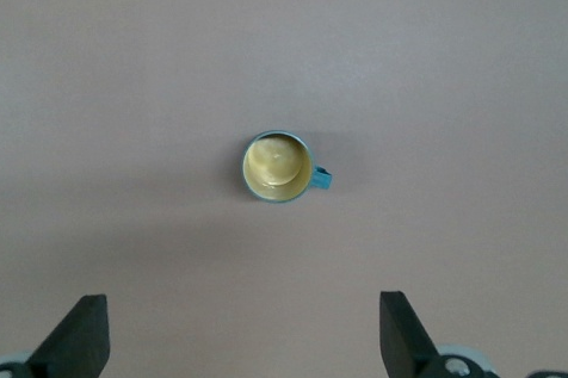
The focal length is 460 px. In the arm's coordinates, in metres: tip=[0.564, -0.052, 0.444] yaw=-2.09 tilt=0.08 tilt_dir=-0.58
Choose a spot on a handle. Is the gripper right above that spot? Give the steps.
Handle: at (321, 178)
Going straight down, the gripper lands at: (262, 165)
Gap right in the image ~ 0.076 m
Gap up in the image ~ -0.015 m
Image right, in the arm's axes = (cos(yaw), sin(yaw)) = (cos(-2.09), sin(-2.09)) = (-0.496, -0.868)
Image up, in the arm's axes = (-sin(yaw), cos(yaw)) = (0.868, -0.496)
Move = gap right * image right + gap up * image up = 0.076 * (-0.496, -0.868) + (-0.015) * (0.868, -0.496) = (-0.051, -0.059) m
Goal = tip + move = (0.564, -0.052) + (-0.051, -0.059) = (0.513, -0.111) m
Length of the move = sqrt((-0.051)**2 + (-0.059)**2) = 0.078 m
Lined up (within 0.02 m)? 0.078 >= 0.02, so no
